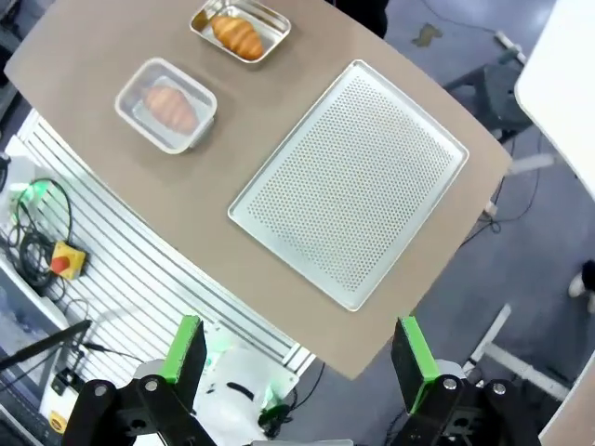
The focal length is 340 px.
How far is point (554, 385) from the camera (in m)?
0.879
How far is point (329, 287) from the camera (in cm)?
62.5
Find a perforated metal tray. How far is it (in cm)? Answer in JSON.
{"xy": [353, 185], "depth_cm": 62.7}
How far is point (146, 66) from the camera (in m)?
0.552
